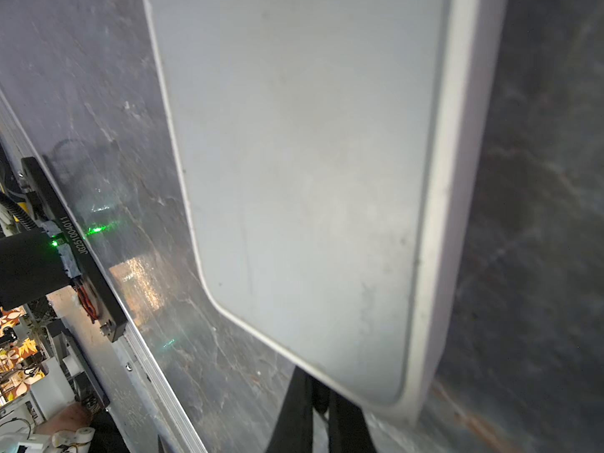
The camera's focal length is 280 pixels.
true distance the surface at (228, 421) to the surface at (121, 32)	20.8 centimeters
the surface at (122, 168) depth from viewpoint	16.5 centimeters
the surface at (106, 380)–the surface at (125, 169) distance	51.5 centimeters
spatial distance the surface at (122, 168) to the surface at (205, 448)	22.2 centimeters
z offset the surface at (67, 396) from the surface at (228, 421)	63.1 centimeters
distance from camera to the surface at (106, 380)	52.0 centimeters
